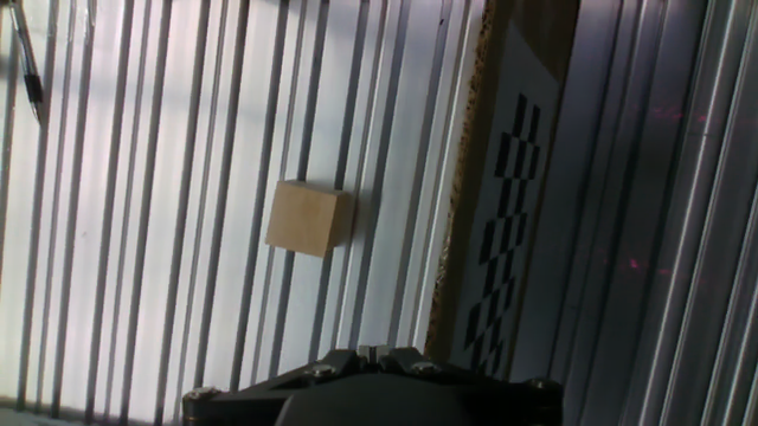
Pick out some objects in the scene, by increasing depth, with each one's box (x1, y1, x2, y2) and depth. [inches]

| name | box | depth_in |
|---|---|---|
| cardboard box | [425, 0, 579, 379] | 13.7 |
| cardboard box | [266, 181, 352, 257] | 19.4 |
| black pen | [8, 0, 44, 122] | 22.0 |

